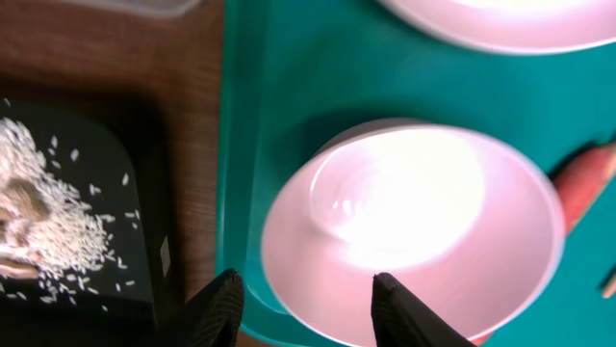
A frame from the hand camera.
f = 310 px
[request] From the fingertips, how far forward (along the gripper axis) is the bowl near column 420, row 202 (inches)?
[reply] 2.3 in
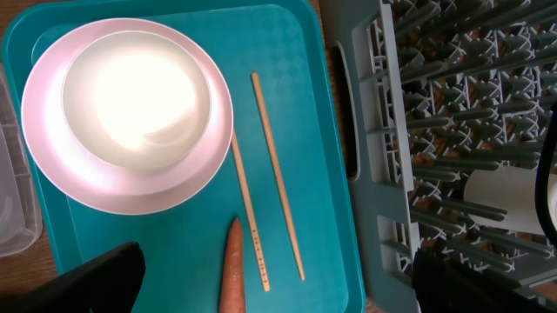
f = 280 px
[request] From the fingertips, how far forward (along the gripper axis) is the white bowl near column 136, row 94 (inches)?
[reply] 8.2 in
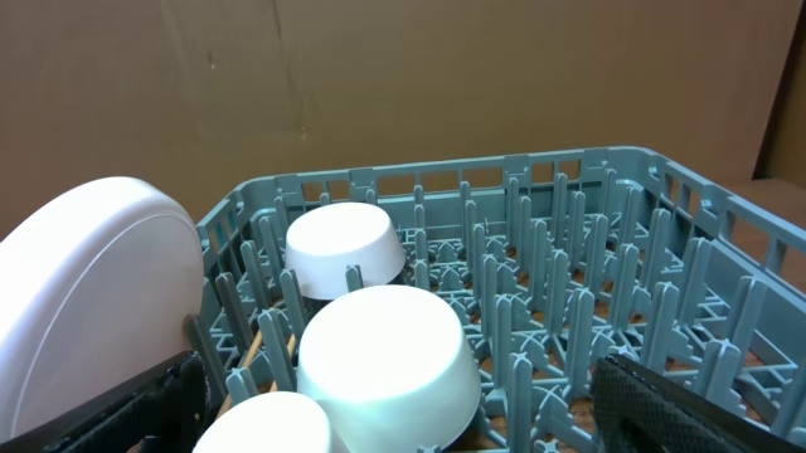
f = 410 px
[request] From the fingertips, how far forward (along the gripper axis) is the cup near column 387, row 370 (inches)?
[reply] 3.6 in
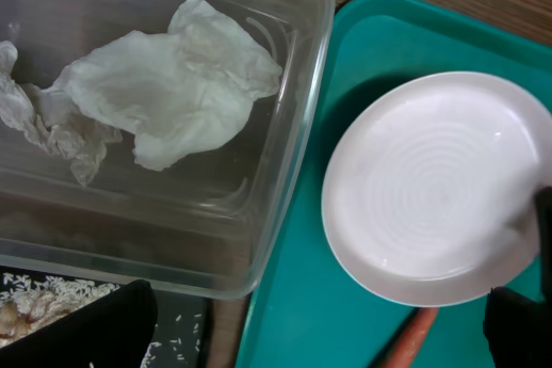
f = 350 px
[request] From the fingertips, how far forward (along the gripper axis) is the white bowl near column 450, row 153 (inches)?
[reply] 7.5 in
